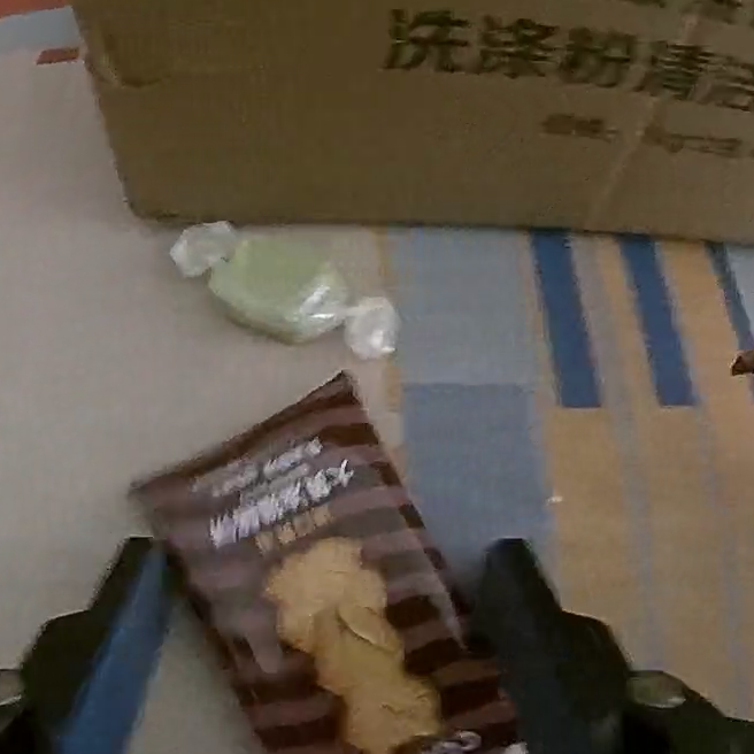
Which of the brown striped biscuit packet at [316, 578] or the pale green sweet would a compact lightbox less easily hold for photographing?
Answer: the brown striped biscuit packet
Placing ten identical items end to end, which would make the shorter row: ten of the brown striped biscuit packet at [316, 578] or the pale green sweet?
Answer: the pale green sweet
